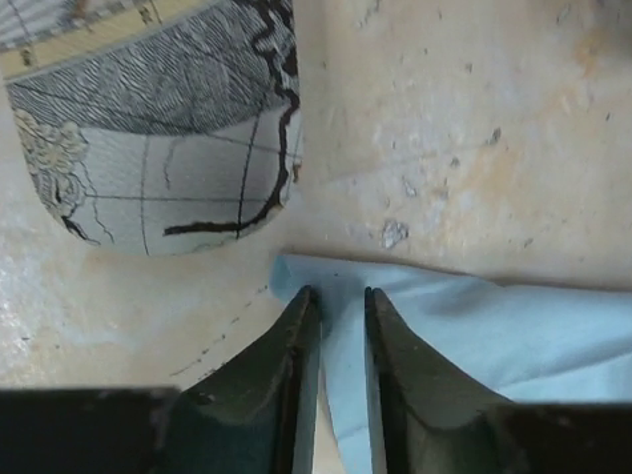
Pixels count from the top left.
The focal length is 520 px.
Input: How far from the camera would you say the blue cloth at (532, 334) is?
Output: Looks like 17.1 cm.
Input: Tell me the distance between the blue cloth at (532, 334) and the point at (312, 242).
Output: Best guess: 8.2 cm.
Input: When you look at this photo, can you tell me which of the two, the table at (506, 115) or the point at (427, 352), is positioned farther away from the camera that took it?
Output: Probably the table at (506, 115).
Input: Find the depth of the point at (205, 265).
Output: I'd say 15.2 cm.
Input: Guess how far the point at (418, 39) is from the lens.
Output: That's 14.8 cm.
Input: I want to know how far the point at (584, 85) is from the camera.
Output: The depth is 16.1 cm.
